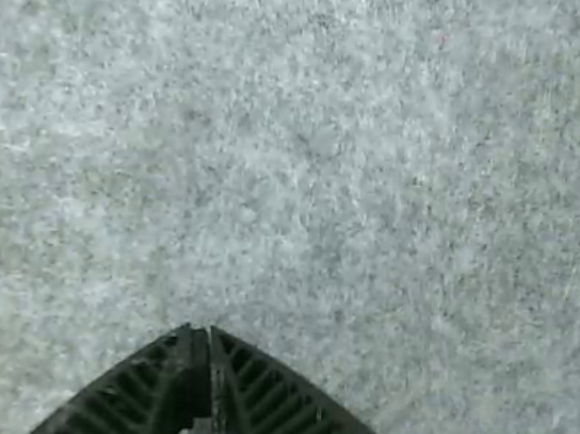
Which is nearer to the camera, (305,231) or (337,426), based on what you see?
(337,426)

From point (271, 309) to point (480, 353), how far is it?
0.146 feet

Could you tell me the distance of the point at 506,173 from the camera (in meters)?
0.145

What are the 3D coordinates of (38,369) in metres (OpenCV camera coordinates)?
(-0.050, 0.030, 0.127)

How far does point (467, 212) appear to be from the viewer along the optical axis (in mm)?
143

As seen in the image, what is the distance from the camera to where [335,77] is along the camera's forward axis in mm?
143

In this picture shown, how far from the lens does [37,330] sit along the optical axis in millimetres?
128

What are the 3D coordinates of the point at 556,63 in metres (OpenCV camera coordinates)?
(0.057, -0.033, 0.149)

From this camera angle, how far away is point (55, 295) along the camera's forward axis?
130 millimetres

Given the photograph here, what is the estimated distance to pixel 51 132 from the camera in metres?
0.134

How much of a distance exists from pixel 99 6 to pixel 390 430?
0.350 feet

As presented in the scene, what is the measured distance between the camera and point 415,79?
0.476 ft

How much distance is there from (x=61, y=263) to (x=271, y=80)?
5.8cm

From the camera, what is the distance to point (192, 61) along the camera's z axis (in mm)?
140

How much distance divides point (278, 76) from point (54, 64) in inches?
1.82

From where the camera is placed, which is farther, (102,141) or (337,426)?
(102,141)

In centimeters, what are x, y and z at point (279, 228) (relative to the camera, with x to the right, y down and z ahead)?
(-0.2, 0.2, 13.8)

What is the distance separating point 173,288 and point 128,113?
0.123ft

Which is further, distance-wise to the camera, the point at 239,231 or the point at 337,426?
the point at 239,231

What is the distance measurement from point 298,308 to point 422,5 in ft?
0.232

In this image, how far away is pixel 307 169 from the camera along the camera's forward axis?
140 mm
